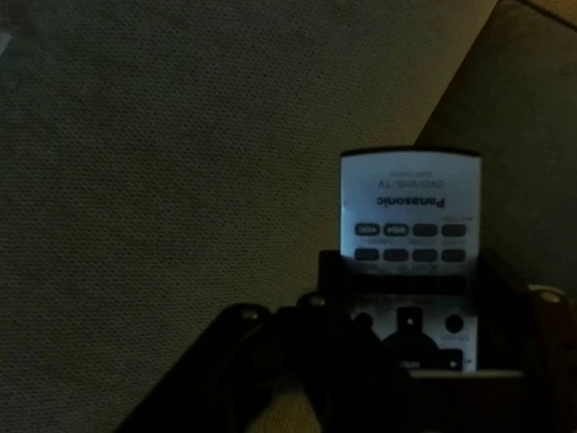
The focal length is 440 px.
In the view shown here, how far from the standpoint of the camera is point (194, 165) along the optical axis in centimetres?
27.0

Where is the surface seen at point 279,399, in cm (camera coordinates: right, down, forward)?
(-0.7, 16.4, 39.6)

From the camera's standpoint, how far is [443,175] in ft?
0.495

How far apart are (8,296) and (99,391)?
3.03 inches

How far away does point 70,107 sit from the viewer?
0.877ft

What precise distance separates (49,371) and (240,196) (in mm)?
151

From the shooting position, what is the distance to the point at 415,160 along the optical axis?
5.99 inches

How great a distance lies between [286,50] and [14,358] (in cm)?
24.2

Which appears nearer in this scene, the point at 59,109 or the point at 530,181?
the point at 59,109

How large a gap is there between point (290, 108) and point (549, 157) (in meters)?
0.405

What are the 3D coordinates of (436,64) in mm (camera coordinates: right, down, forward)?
(122, -126, 355)

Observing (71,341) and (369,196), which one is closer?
(369,196)

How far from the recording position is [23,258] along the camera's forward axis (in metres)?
0.269

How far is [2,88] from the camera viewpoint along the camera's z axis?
0.282 metres

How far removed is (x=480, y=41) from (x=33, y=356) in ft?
1.822

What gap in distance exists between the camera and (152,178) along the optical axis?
267 millimetres

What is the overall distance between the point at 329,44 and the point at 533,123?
14.71 inches

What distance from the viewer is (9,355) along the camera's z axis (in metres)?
0.271

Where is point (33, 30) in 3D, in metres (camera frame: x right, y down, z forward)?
(-0.153, -0.113, 0.283)

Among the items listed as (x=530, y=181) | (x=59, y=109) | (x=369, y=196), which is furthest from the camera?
(x=530, y=181)

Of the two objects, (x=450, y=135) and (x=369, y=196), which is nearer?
(x=369, y=196)

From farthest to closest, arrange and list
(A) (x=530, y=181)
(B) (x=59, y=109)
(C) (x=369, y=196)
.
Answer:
(A) (x=530, y=181)
(B) (x=59, y=109)
(C) (x=369, y=196)

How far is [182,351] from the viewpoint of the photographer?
0.958ft
